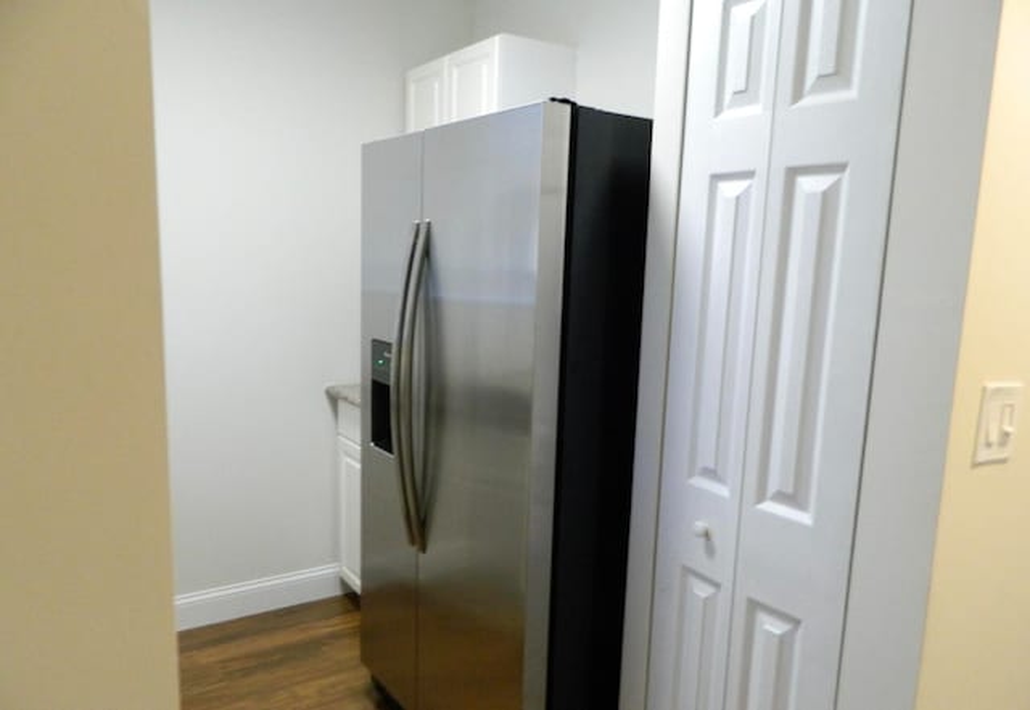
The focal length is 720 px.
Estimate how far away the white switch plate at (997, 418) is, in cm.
115.5
